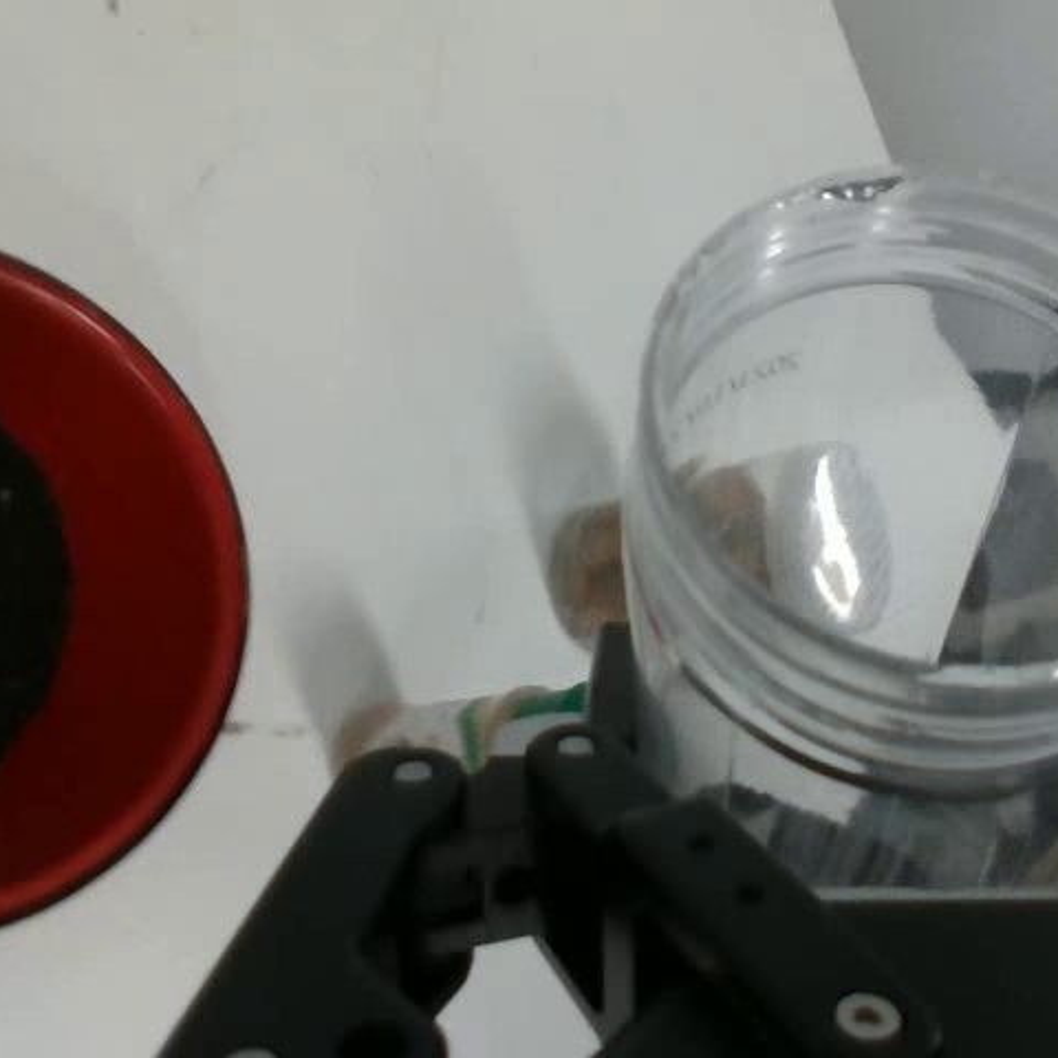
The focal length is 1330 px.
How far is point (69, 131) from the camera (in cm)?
40.3
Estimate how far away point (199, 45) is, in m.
0.444
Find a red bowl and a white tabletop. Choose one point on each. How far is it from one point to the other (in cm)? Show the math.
Red bowl: at (162, 642), depth ≈ 34.8 cm
White tabletop: at (430, 287), depth ≈ 50.5 cm
Difference across the image ≈ 12.9 cm
Depth difference = 50.5 − 34.8 = 15.7 cm
Total distance = √(difference across the image² + depth difference²) = √(12.9² + 15.7²) = 20.3 cm
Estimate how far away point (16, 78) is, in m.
0.393
